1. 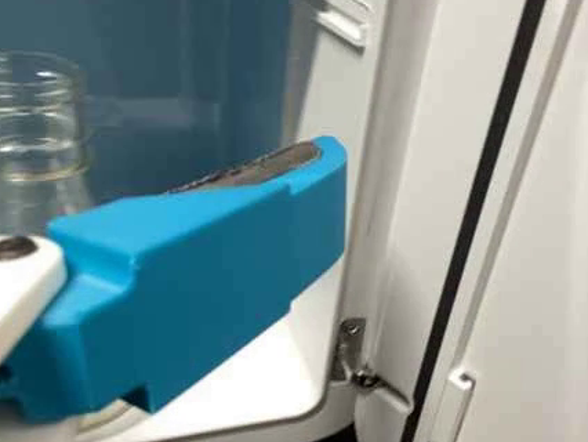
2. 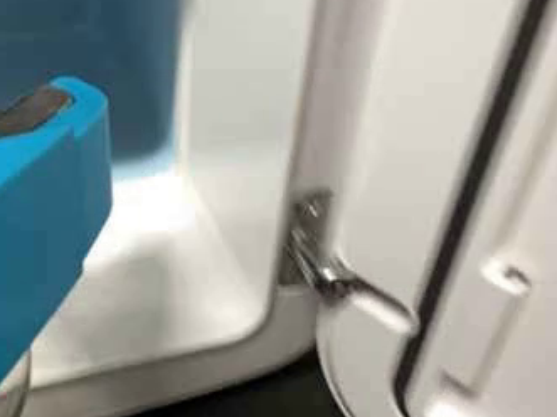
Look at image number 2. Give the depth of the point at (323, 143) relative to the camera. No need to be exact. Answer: 18 cm
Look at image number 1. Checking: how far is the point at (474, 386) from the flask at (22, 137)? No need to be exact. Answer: 17 cm
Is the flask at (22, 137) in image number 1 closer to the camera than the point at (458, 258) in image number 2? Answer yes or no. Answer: no
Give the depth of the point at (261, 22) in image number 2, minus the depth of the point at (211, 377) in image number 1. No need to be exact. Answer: -9 cm
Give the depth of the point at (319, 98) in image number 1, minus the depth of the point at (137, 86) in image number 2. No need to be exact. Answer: -5 cm
